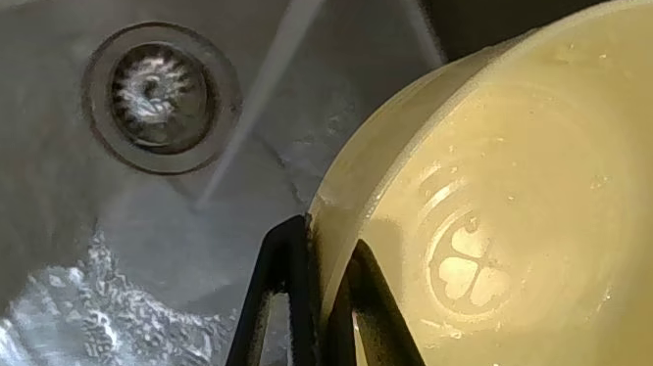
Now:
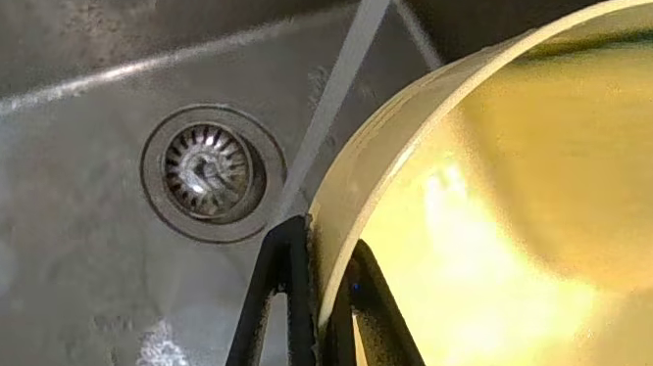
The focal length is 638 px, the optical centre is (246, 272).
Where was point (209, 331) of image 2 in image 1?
[156, 266]
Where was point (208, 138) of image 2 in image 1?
[157, 59]
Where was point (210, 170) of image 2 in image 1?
[159, 94]
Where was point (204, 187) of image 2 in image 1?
[152, 112]
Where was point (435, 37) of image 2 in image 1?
out of view
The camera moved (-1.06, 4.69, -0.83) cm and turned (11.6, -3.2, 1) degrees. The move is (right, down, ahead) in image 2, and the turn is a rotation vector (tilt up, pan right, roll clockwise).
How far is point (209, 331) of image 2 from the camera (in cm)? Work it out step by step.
In image 1: (156, 266)
Lens distortion: small
With the camera's turn undone = (156, 266) rotated by (-11.6, 3.2, -1) degrees = (192, 398)
Parallax in y = 398 - 331 = 67 px
Pixels from centre = 398 - 272 = 126 px
Depth = (focal length · move down - pixels from centre · move ahead) / parallax = (638 · 4.69 - 126 · (-0.83)) / 67 = (2992.22 - (-104.58)) / 67 = 3096.8 / 67 = 46.2 cm
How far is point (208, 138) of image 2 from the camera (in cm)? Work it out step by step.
In image 1: (157, 59)
Lens distortion: small
With the camera's turn undone = (157, 59) rotated by (-11.6, 3.2, -1) degrees = (194, 197)
Parallax in y = 197 - 138 = 59 px
Pixels from centre = 197 - 272 = -75 px
Depth = (focal length · move down - pixels from centre · move ahead) / parallax = (638 · 4.69 - (-75) · (-0.83)) / 59 = (2992.22 - 62.25) / 59 = 2929.97 / 59 = 49.7 cm
